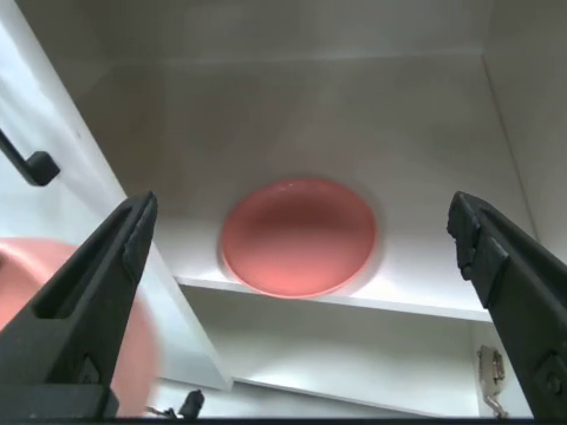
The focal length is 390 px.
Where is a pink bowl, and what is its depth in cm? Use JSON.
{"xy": [299, 230], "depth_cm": 43.0}
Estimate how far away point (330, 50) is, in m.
0.706
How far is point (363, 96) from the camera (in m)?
0.603
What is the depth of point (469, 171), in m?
0.465
